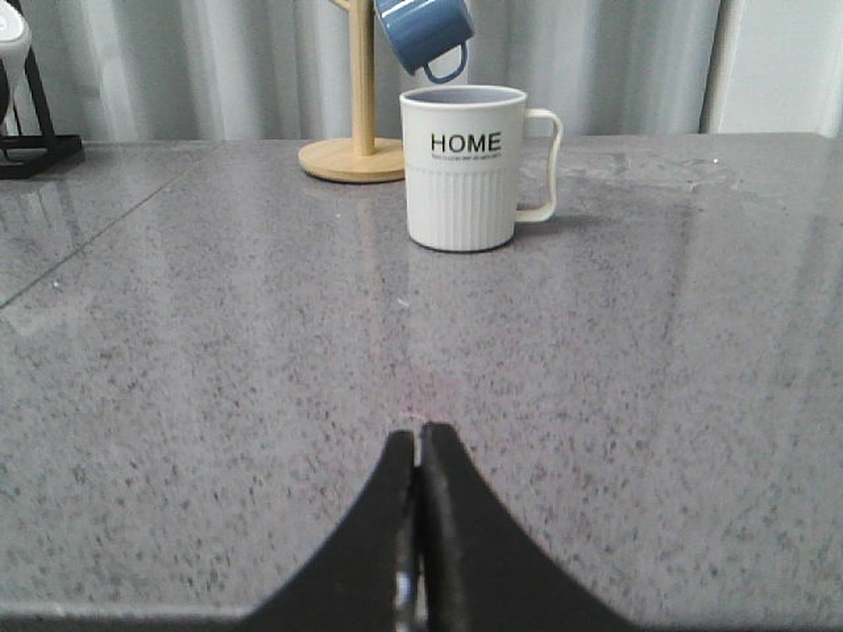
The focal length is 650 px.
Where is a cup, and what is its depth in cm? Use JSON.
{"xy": [464, 131], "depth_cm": 39.9}
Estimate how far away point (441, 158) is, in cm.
41.0
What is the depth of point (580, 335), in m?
0.334
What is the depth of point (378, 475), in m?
0.094
